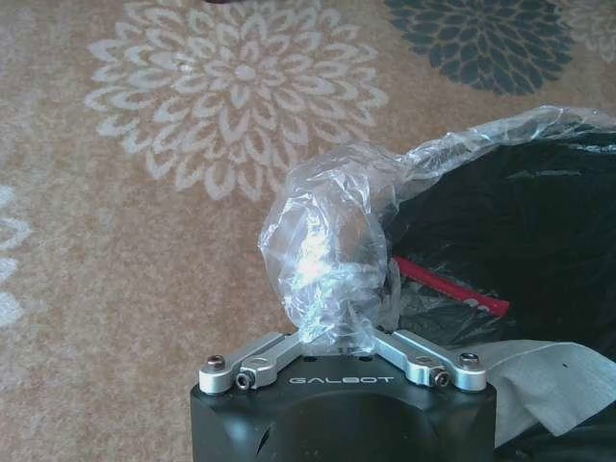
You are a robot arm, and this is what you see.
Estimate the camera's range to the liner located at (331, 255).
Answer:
approx. 0.144 m
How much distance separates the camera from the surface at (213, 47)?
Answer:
approx. 0.599 m
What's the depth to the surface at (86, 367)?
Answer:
approx. 0.411 m
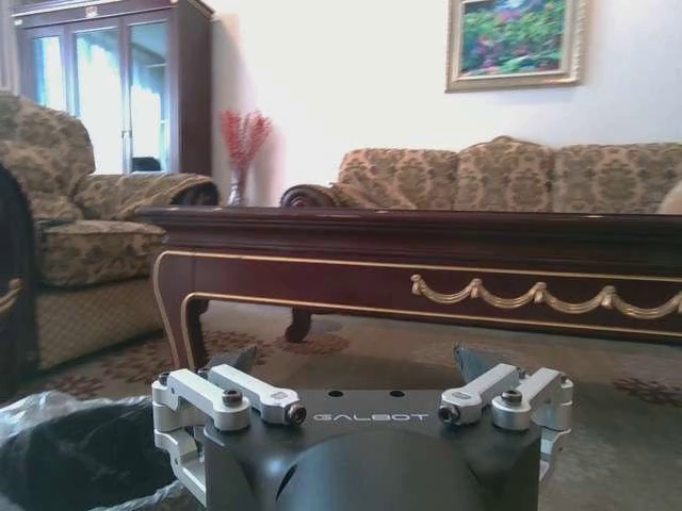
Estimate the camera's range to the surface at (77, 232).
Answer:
approx. 1.202 m
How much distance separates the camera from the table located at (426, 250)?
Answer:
approx. 0.790 m
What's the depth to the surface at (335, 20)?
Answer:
approx. 2.945 m
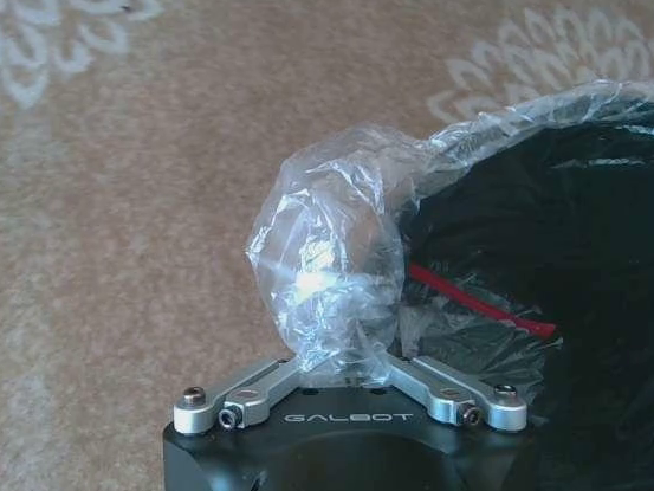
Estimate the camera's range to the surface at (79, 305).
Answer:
approx. 0.383 m
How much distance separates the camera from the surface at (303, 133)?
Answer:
approx. 0.468 m
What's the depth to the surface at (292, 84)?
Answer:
approx. 0.481 m
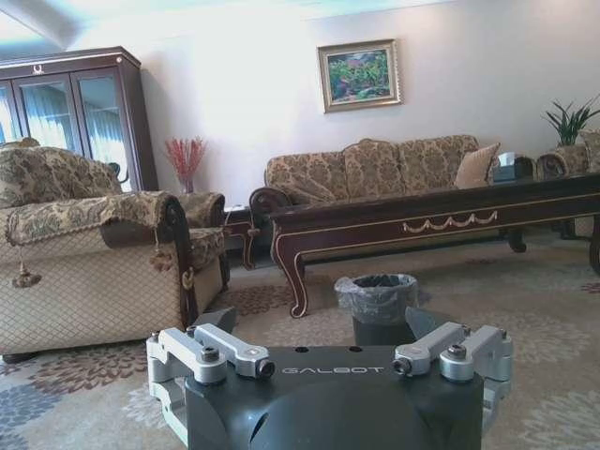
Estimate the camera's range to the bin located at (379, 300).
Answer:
approx. 1.143 m
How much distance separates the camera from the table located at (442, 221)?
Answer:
approx. 1.740 m
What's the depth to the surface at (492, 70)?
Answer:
approx. 3.720 m
